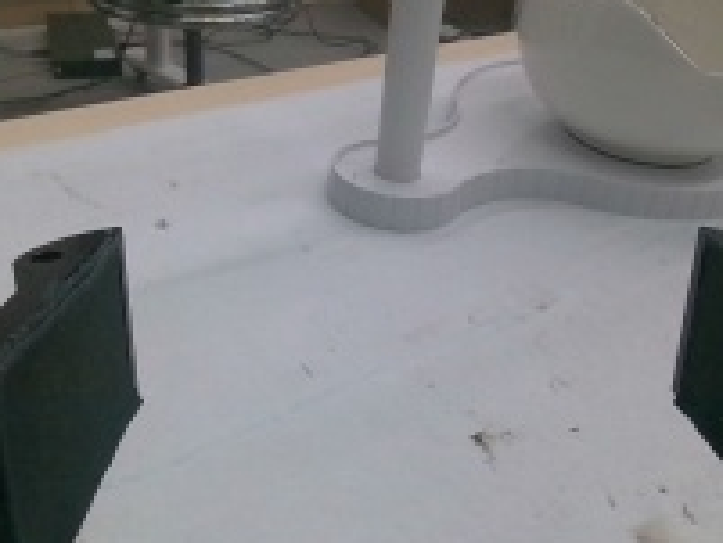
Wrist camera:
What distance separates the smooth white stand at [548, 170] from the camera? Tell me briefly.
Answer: In this image, the depth of the smooth white stand at [548, 170] is roughly 35.5 centimetres.
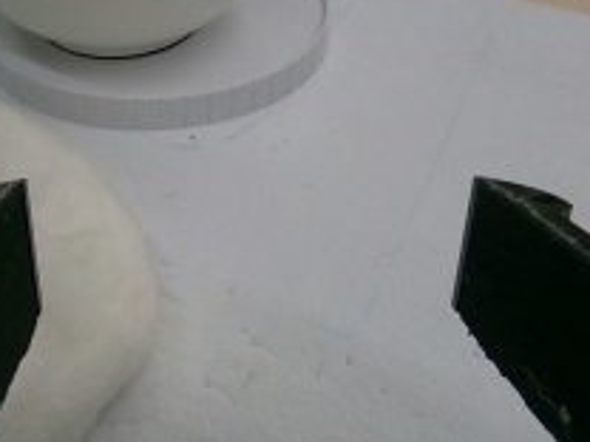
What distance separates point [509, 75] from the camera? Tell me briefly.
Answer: In this image, the depth of point [509, 75] is roughly 30.2 centimetres.
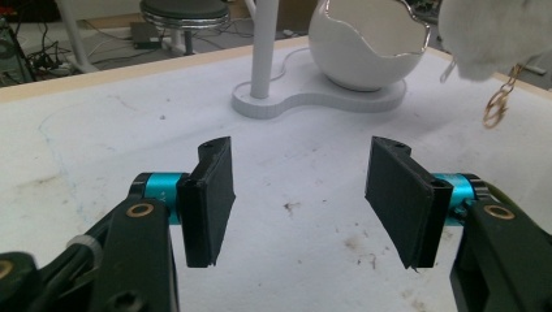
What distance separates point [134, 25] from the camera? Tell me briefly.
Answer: In this image, the depth of point [134, 25] is roughly 209.1 centimetres.
